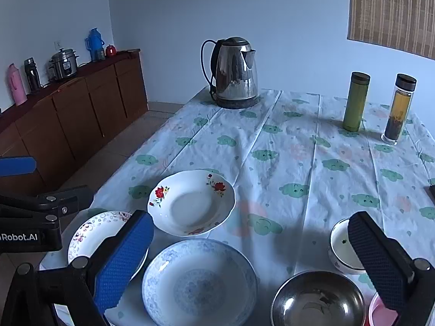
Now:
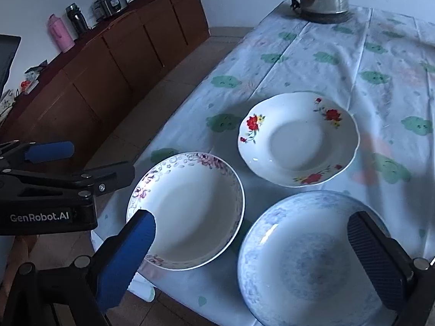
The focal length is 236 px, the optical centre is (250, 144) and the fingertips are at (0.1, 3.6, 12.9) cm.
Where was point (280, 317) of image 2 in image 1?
[173, 325]
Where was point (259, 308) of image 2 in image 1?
[157, 317]
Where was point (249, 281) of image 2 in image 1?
[150, 298]
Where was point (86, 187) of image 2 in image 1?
[51, 211]
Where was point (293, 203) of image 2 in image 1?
[182, 248]
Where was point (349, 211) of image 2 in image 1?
[223, 254]
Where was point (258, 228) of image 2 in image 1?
[157, 263]
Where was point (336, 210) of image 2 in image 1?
[214, 253]
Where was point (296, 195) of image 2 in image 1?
[183, 241]
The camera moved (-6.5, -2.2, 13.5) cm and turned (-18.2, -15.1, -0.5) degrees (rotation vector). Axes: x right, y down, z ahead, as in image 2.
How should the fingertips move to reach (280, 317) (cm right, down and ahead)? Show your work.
Match in image 1: (173, 325)
Lens distortion: too large to triangulate
Depth by eye ≈ 20.0 cm
Right of the camera ≈ 3.3 cm
Down from the camera ≈ 18.5 cm
Offset = (right, down, depth) - fingertips = (3.3, 18.5, 20.0) - (0.1, 3.6, 12.9) = (3.2, 14.9, 7.1) cm
Between the fingers? no
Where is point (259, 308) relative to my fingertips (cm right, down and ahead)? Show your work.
Match in image 1: (157, 317)
Lens distortion: too large to triangulate
Depth by eye ≈ 20.5 cm
Right of the camera ≈ 1.0 cm
Down from the camera ≈ 17.3 cm
Offset = (right, down, depth) - fingertips = (1.0, 17.3, 20.5) - (0.1, 3.6, 12.9) = (0.9, 13.7, 7.6) cm
Between the fingers? no
